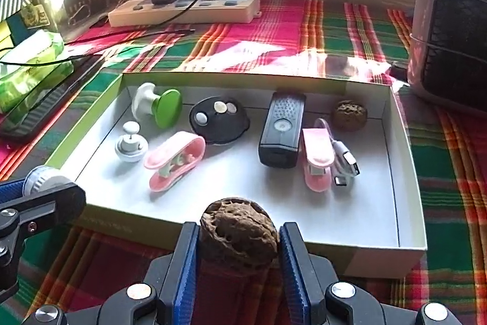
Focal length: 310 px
If the small heater seen at (474,24) and the black remote seen at (282,127) were packed into a tray keeping their left-to-right order from the photo, which end would the small heater seen at (474,24) go in, left or right?
Options: right | left
right
Which side of the black remote seen at (282,127), right or left in the image, would need padding to protect it from a sideways knock against the small heater seen at (474,24)?
Options: right | left
right
